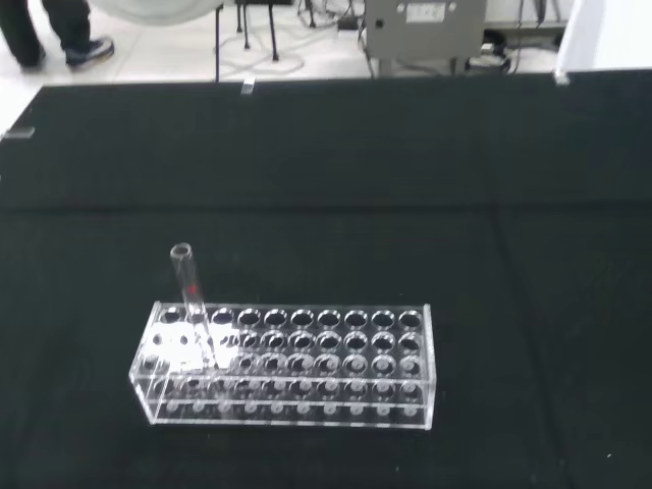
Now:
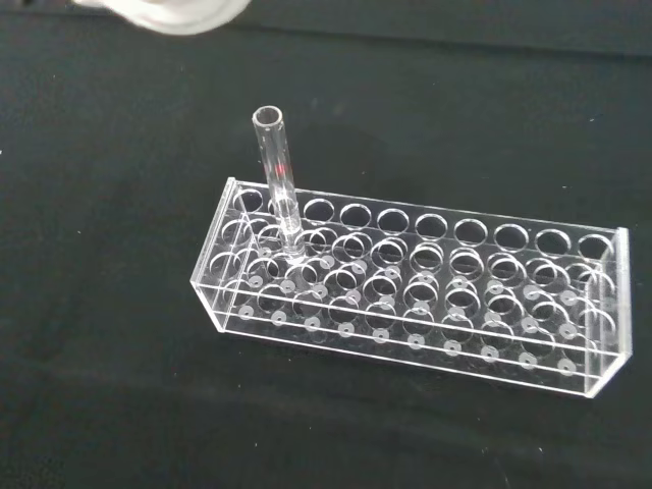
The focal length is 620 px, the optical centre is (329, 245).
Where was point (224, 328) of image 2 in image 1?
[156, 418]
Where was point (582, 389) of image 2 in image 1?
[422, 422]
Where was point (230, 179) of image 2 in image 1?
[156, 302]
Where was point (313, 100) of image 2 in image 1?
[216, 250]
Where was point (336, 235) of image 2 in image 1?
[236, 334]
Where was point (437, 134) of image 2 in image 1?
[309, 265]
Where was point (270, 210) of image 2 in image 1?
[187, 320]
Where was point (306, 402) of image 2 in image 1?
[223, 464]
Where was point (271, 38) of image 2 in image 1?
[181, 210]
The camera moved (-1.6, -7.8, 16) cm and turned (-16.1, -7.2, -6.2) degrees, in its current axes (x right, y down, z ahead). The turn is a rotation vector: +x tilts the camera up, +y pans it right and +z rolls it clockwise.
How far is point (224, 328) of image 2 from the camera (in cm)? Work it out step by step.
Same point in image 1: (156, 418)
Lens distortion: small
Corrected for the turn = (156, 418) rotated by (16.1, 7.2, 6.2) degrees = (235, 223)
Parallax in y = 223 - 328 = -105 px
Pixels from centre = 223 - 245 = -22 px
Depth = (focal length × move down - pixels from centre × move ahead) / parallax = (620 × (-7.8) - (-22) × 16) / (-105) = (-4836 - (-352)) / (-105) = -4484 / (-105) = 42.7 cm
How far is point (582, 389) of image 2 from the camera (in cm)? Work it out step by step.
Same point in image 1: (422, 422)
Lens distortion: small
Corrected for the turn = (422, 422) rotated by (16.1, 7.2, 6.2) degrees = (488, 258)
Parallax in y = 258 - 389 = -131 px
Pixels from centre = 258 - 245 = 13 px
Depth = (focal length × move down - pixels from centre × move ahead) / parallax = (620 × (-7.8) - 13 × 16) / (-131) = (-4836 - 208) / (-131) = -5044 / (-131) = 38.5 cm
